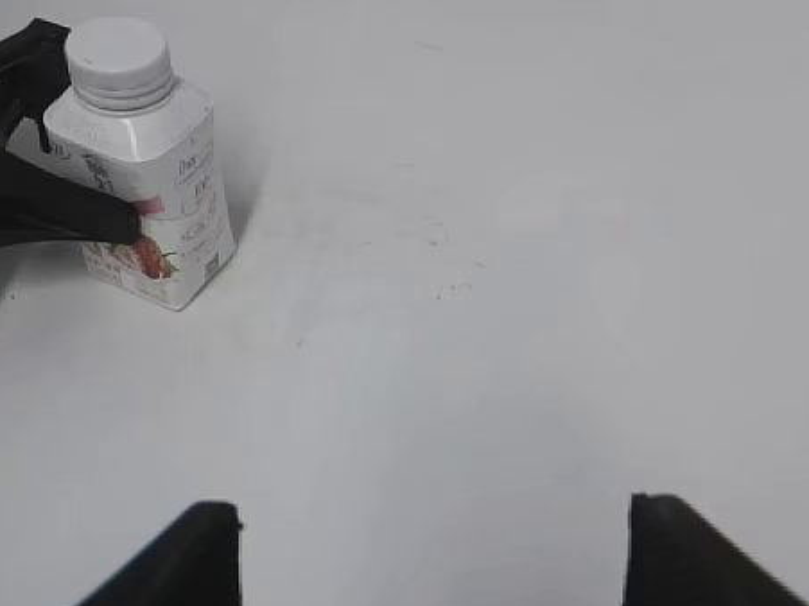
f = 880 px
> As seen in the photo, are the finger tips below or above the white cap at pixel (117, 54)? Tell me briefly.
In the photo, the finger tips are below the white cap at pixel (117, 54).
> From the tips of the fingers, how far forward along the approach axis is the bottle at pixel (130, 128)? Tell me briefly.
Around 11.4 inches forward.
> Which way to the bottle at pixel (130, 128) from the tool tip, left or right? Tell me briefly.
Left, no doubt.
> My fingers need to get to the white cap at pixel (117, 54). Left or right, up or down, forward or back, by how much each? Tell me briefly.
4.9 inches left, 1.8 inches up and 11.3 inches forward to reach the white cap at pixel (117, 54).
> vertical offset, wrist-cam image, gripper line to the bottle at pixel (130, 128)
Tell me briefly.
0.6 inches up relative to the gripper axis.
